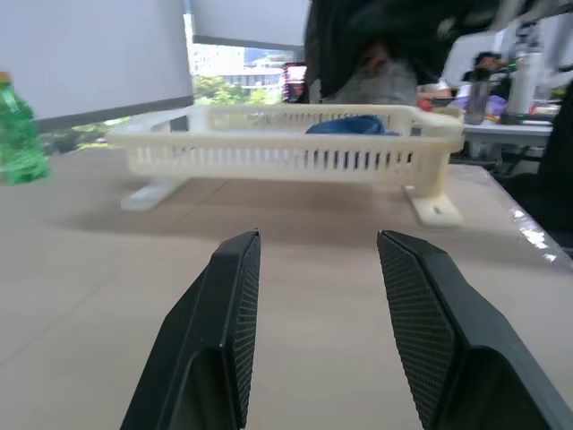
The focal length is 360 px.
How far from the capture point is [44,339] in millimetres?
211

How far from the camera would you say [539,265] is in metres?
0.287

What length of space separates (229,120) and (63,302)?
1.265 ft

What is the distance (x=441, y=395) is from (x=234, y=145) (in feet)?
0.928

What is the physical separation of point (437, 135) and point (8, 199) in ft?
1.701

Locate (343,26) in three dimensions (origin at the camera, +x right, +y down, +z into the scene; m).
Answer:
(0.142, -0.489, 0.899)

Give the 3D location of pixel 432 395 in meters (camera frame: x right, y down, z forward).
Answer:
(0.028, 0.035, 0.067)

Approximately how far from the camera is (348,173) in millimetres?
326

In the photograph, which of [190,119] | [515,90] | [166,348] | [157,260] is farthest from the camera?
[515,90]

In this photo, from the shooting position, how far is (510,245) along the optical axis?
319 mm

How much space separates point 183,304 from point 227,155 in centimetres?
26.9

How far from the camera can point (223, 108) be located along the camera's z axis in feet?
1.808

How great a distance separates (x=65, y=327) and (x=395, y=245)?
0.734ft

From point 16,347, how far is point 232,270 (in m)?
0.211

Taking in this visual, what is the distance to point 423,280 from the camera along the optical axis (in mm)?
71

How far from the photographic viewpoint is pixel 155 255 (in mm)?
304

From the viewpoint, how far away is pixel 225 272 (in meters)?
0.074

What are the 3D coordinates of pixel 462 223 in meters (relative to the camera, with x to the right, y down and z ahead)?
(0.181, 0.008, 0.363)

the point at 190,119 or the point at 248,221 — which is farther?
the point at 190,119

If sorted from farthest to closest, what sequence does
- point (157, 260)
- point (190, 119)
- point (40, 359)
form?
1. point (190, 119)
2. point (157, 260)
3. point (40, 359)

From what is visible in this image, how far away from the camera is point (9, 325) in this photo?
22.2 centimetres

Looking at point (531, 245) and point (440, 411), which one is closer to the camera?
point (440, 411)

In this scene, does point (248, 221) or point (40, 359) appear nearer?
point (40, 359)
